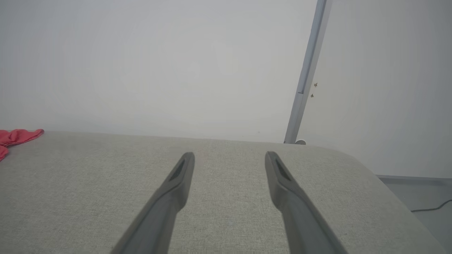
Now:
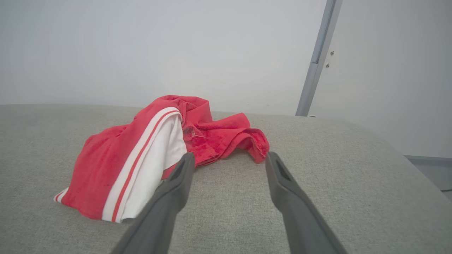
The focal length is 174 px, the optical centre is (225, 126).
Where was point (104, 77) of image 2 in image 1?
[104, 106]
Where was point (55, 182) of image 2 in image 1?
[59, 215]
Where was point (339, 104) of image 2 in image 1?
[325, 129]
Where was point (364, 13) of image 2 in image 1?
[342, 50]
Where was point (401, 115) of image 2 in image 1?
[384, 138]
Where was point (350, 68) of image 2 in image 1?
[333, 98]
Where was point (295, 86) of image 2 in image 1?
[283, 114]
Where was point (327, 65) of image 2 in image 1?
[311, 95]
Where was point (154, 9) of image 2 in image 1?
[154, 47]
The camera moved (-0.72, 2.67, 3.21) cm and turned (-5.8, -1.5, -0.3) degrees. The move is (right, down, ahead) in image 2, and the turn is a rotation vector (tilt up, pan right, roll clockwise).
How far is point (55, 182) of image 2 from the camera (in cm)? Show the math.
In image 1: (59, 215)
Lens distortion: too large to triangulate
Depth by eye ≈ 21.4 cm
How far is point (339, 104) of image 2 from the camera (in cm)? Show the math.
In image 1: (325, 129)
Lens distortion: small
Without the rotation = (325, 129) rotated by (5.8, 1.5, 0.3) degrees = (332, 112)
Parallax in y = 112 - 104 = 8 px, too small to triangulate
Depth by eye ≈ 57.1 cm
